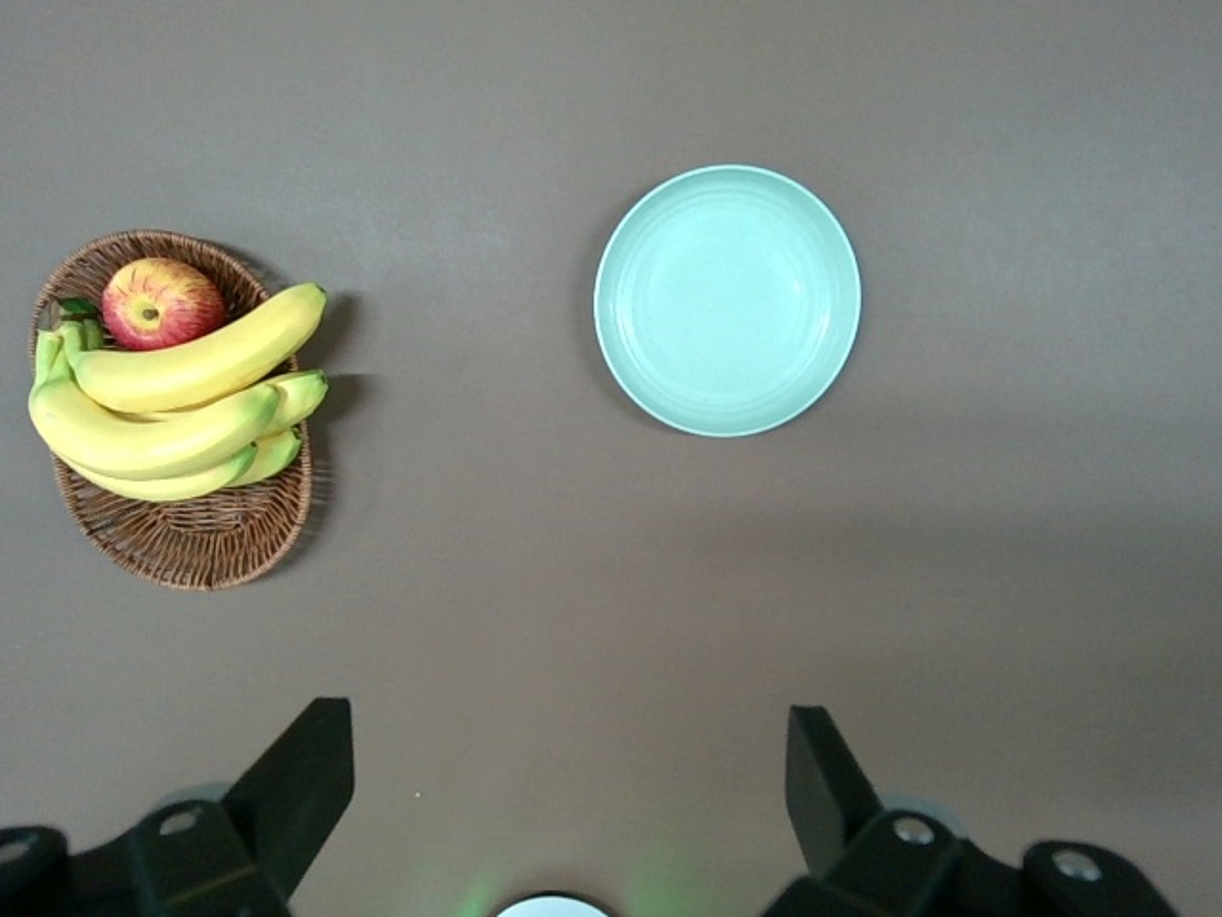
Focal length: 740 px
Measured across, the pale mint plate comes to 19.9cm.
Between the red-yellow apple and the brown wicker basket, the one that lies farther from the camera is the brown wicker basket.
